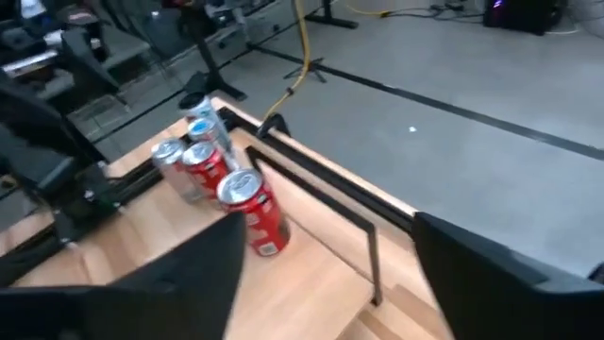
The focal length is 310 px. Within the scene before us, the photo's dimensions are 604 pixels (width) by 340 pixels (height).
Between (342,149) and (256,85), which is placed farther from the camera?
(256,85)

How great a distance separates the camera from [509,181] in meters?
1.472

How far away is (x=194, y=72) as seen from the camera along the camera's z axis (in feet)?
10.242

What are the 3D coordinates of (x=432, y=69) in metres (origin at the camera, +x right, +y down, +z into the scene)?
(0.928, -0.746, 2.260)

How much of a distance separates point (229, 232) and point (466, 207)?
156.1 centimetres

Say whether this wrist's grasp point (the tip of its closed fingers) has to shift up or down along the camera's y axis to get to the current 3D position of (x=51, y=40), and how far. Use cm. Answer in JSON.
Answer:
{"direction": "up", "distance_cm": 15.7}

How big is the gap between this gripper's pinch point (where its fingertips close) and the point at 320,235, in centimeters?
39.0

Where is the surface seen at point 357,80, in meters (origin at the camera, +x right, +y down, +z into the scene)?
(0.387, -0.698, 2.393)

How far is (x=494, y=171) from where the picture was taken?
1532mm

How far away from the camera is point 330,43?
2.952 meters

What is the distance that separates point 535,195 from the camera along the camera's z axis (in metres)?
1.390

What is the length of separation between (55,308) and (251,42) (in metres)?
3.647

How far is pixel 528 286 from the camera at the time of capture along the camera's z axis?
5.9cm

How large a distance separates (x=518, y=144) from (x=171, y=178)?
5.706 feet

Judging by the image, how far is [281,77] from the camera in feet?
8.785

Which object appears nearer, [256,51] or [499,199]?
[499,199]

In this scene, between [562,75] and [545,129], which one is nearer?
[545,129]

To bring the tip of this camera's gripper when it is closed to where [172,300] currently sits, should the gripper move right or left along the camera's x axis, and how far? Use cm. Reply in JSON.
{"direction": "left", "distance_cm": 3.6}

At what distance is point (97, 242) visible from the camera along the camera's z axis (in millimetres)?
591

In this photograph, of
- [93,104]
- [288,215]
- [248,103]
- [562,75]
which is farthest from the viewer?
[93,104]

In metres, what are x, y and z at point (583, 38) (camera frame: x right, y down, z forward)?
(1.926, -0.919, 2.115)

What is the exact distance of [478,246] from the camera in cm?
7.6

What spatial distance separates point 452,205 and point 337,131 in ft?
2.822

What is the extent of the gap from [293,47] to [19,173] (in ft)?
9.321

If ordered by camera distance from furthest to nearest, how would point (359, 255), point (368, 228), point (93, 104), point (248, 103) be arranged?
point (93, 104) → point (248, 103) → point (359, 255) → point (368, 228)

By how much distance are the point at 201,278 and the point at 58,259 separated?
0.705 meters

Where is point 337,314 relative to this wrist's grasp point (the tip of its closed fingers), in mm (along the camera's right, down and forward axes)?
(24, 151, 248)
